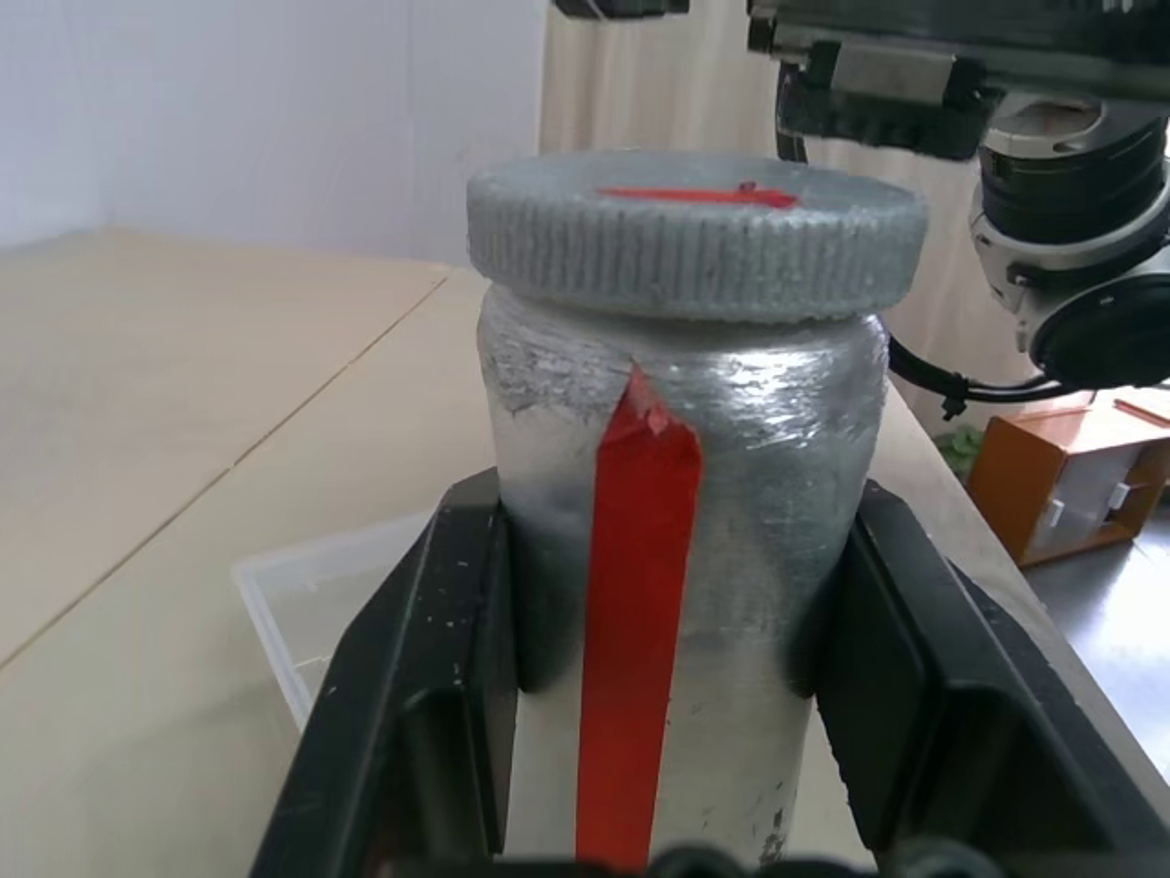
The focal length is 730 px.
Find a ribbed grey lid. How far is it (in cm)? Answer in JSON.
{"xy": [697, 227], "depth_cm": 5.7}
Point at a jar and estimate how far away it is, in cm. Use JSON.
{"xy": [679, 606], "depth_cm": 6.6}
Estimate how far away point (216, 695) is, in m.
0.215
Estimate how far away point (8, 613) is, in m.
0.240
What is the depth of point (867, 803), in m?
0.071
